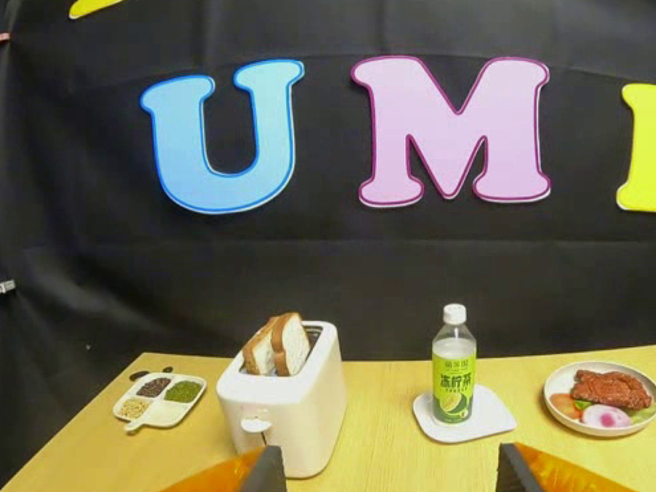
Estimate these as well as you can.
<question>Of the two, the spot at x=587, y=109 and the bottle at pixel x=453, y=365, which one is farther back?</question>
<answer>spot at x=587, y=109</answer>
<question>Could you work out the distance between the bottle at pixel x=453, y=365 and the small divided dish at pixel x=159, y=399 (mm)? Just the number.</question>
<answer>547</answer>
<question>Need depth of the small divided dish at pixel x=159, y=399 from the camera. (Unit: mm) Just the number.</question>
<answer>731</answer>
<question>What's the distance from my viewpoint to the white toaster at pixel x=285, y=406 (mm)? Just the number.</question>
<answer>476</answer>
